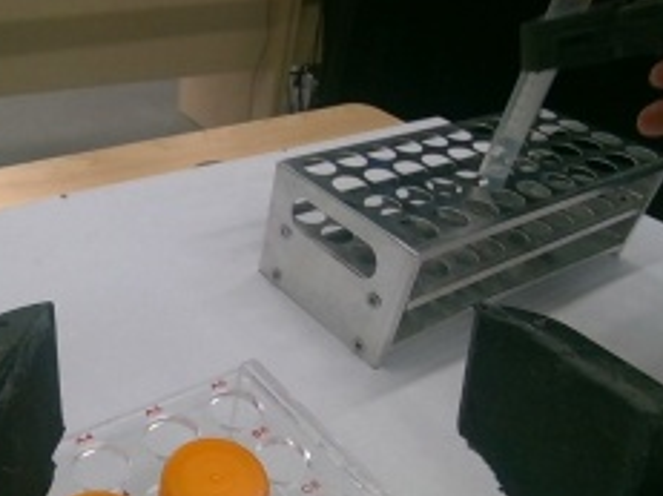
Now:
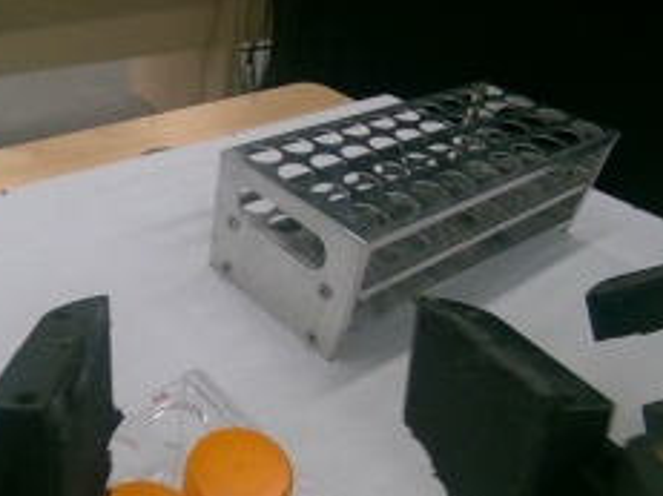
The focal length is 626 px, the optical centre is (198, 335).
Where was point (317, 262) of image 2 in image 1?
[367, 271]
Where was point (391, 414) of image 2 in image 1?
[442, 423]
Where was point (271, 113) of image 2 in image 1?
[320, 131]
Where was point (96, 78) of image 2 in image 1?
[145, 97]
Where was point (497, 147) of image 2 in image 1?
[550, 168]
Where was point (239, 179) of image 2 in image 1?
[294, 189]
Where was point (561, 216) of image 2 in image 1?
[611, 240]
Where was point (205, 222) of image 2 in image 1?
[257, 231]
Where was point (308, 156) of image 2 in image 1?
[362, 170]
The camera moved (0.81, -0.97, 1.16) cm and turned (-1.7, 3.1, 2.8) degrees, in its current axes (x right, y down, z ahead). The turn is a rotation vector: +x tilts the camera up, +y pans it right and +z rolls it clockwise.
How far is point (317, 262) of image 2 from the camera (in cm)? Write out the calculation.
Same point in image 1: (367, 271)
Lens distortion: small
Corrected for the turn = (367, 271) rotated by (1.7, -3.1, -2.8) degrees = (328, 246)
Parallax in y = 246 − 262 = -16 px
Pixels from centre = 246 − 335 = -89 px
Depth = (focal length × move down − pixels from centre × move ahead) ÷ parallax = (626 × (-0.97) − (-89) × 1.16) ÷ (-16) = (-607.22 − (-103.24)) ÷ (-16) = -503.98 ÷ (-16) = 31.5 cm
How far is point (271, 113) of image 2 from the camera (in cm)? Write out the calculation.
Same point in image 1: (320, 131)
Lens distortion: small
Corrected for the turn = (320, 131) rotated by (1.7, -3.1, -2.8) degrees = (276, 107)
Parallax in y = 107 − 113 = -6 px, too small to triangulate
Depth by eye ≈ 60.5 cm
